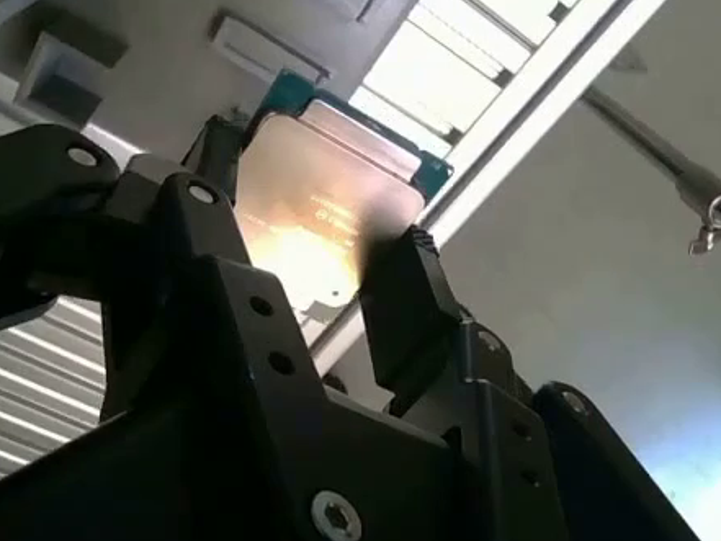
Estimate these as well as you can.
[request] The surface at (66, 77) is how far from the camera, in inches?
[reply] 12.0 in
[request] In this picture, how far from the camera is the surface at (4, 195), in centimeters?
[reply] 8.3 cm
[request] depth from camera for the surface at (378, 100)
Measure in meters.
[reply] 0.339 m
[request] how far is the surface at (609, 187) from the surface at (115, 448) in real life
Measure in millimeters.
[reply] 1422 mm
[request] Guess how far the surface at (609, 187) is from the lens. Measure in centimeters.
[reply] 137.2 cm
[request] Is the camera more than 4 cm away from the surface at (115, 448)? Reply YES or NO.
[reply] YES
